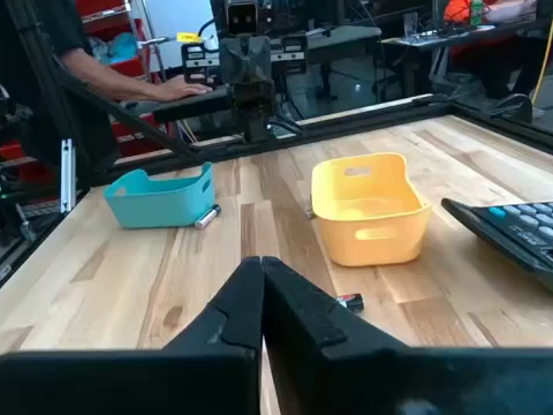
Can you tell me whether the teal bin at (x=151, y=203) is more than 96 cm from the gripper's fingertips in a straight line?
nope
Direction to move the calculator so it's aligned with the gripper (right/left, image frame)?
left
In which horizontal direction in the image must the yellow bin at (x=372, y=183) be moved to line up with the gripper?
left
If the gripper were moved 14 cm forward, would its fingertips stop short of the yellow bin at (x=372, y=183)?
yep
